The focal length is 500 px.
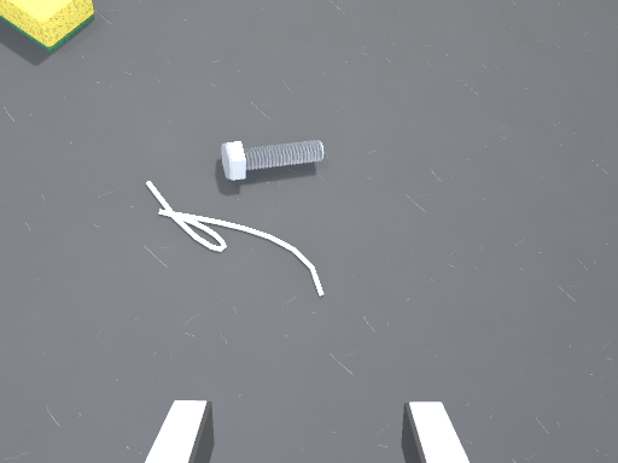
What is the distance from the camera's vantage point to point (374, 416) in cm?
39.2

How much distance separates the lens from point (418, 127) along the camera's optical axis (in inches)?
20.22

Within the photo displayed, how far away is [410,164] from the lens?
49.3 cm

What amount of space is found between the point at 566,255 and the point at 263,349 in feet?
1.05

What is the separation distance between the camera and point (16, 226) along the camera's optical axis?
1.233 feet

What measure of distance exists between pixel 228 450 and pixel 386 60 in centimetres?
40.9

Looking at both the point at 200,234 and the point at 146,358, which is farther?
the point at 200,234

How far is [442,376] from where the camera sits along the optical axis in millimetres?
419

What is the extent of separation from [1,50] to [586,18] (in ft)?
2.22

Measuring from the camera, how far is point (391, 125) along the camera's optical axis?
19.89 inches

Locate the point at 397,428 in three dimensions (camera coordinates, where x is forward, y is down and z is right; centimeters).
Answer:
(39.3, 15.5, 7.0)

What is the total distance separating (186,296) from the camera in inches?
15.32

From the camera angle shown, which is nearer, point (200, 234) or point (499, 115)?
point (200, 234)

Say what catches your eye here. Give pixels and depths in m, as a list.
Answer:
- bolt (267, 156): 0.427 m

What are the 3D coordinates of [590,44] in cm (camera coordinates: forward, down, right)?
(64.0, -24.0, 36.0)

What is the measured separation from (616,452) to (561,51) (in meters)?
0.46

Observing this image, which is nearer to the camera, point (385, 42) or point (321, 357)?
point (321, 357)

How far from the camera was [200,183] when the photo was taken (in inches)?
16.83
